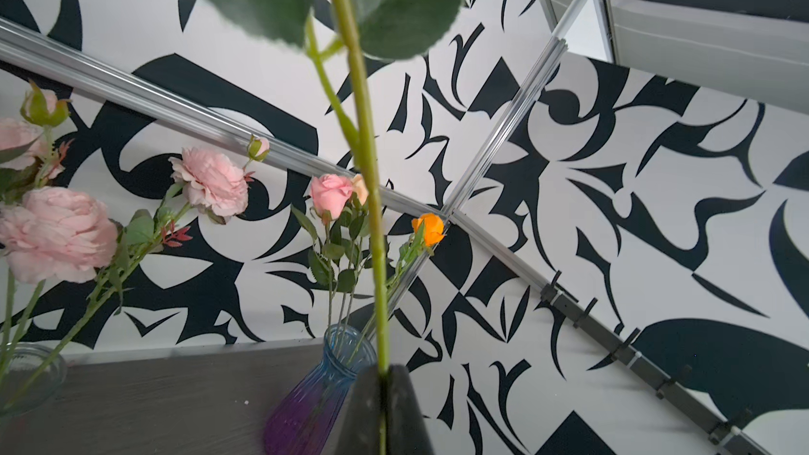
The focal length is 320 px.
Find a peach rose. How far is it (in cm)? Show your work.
Position in the image: (58, 233)
Opposite edges: (53, 187), (53, 276)
Span in pixels = 276 - 187 = 89 px
Actual span ≈ 6.6 cm
Depth = focal length · actual span / span in pixels = 320 · 6.6 / 89 = 23.7 cm
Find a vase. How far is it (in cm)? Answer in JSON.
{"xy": [302, 420], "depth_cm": 52.7}
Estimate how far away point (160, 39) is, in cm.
39.5
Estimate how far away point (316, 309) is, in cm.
83.2
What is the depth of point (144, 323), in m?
0.57
